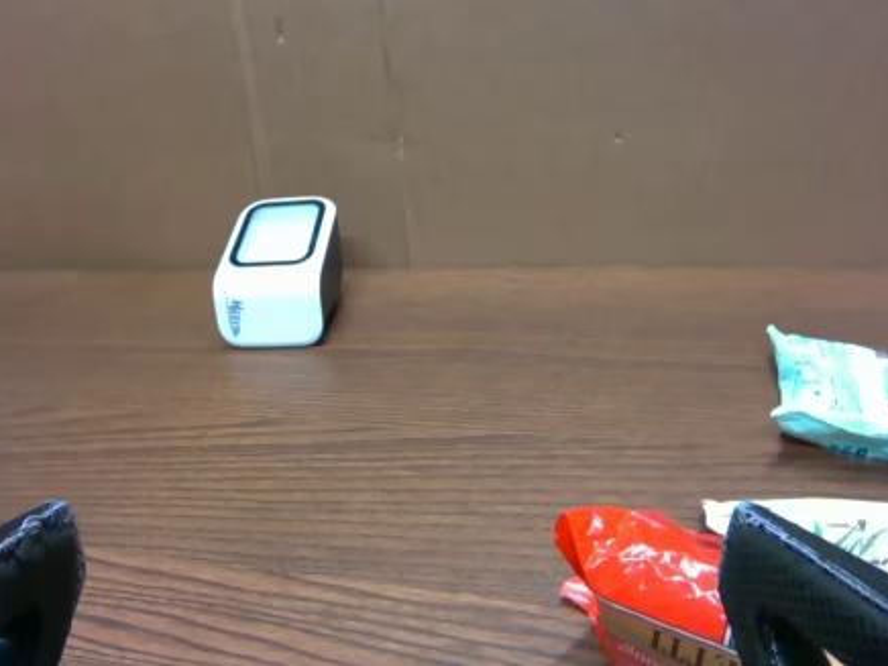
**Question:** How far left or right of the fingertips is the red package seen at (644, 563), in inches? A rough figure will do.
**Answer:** Right by 4 in

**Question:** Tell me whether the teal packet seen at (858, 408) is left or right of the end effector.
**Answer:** Right

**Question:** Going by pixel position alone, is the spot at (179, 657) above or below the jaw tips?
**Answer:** Below

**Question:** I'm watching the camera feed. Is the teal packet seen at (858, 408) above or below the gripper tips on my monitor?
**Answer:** Above

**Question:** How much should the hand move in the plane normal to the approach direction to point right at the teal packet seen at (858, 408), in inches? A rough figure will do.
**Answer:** Right by 10 in, down by 5 in

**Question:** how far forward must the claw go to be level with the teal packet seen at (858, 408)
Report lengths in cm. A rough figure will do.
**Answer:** Around 23 cm

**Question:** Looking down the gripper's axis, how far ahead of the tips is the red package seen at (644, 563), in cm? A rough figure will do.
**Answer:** Around 11 cm

